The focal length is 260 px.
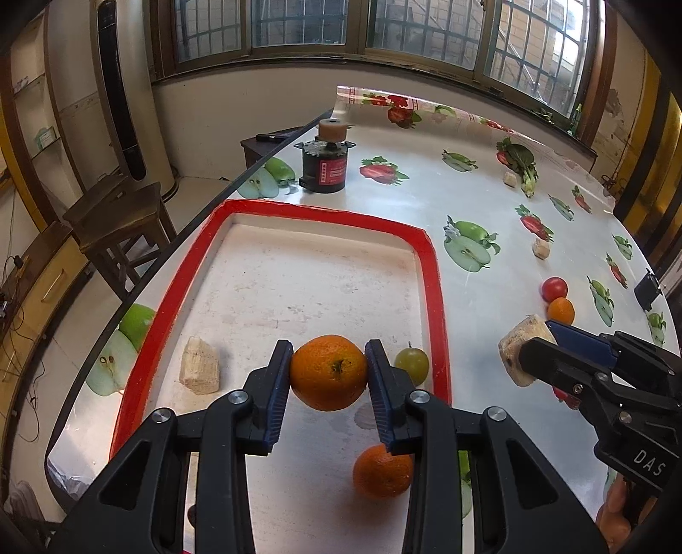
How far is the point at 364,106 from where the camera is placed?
1.585 feet

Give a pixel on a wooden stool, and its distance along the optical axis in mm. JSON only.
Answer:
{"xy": [115, 217], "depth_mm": 744}

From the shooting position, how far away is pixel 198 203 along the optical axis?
5.165 ft

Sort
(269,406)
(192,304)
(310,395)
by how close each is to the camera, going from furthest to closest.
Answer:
1. (192,304)
2. (310,395)
3. (269,406)

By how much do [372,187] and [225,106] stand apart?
149.0 cm

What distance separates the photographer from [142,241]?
1280mm

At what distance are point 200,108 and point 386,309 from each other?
70.79 inches

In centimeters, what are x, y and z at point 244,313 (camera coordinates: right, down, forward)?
(-6.6, 2.7, 20.0)

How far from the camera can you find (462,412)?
73 mm

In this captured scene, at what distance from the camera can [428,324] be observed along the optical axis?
0.20 meters

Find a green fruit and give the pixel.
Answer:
(411, 365)

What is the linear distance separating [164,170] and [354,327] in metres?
1.96

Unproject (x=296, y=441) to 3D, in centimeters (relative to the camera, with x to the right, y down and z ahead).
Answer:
(-2.0, 10.4, 14.6)

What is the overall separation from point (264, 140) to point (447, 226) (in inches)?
42.29

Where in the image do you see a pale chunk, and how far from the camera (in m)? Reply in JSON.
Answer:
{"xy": [199, 370], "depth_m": 0.142}

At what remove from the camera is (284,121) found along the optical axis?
1.29 metres

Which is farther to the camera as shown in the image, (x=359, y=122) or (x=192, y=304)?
(x=359, y=122)

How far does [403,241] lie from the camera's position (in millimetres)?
252

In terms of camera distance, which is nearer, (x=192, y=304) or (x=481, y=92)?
(x=192, y=304)

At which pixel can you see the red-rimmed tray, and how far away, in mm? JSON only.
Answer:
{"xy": [433, 273], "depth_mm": 213}

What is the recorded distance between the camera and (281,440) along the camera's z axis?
0.477 ft
